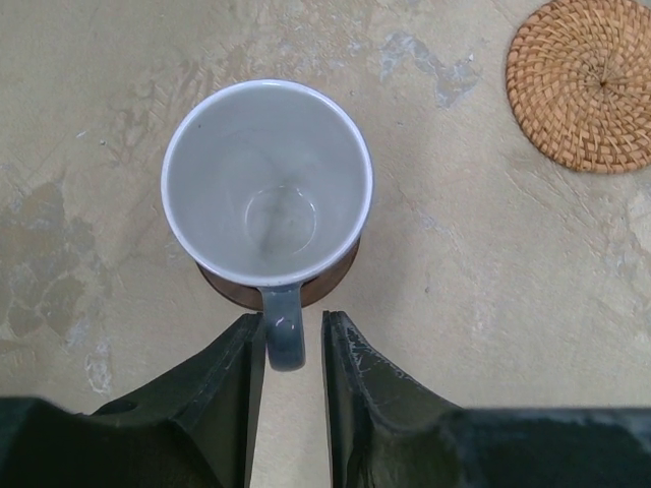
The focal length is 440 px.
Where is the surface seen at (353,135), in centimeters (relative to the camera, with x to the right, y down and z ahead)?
(0.9, -3.5, 14.3)

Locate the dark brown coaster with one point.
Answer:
(333, 280)

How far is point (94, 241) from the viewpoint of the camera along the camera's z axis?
0.750ft

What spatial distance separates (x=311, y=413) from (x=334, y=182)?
0.12 m

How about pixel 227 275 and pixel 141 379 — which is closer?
pixel 227 275

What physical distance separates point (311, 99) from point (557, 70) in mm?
175

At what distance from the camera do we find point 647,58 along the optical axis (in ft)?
0.81

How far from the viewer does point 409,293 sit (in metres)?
0.23

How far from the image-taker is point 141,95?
24.0 cm

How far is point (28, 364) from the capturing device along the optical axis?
21.9 cm

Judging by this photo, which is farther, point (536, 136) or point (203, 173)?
point (536, 136)

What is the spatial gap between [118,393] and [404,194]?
7.15 inches

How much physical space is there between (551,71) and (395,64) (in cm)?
8.7

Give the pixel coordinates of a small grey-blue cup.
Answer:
[267, 183]

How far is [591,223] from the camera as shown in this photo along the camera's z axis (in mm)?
240

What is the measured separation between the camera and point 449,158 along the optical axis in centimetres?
24.2

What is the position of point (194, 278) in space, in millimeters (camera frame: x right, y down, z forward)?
(-69, 18, 228)

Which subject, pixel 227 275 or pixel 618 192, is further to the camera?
pixel 618 192

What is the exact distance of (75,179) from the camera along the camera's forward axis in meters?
0.23
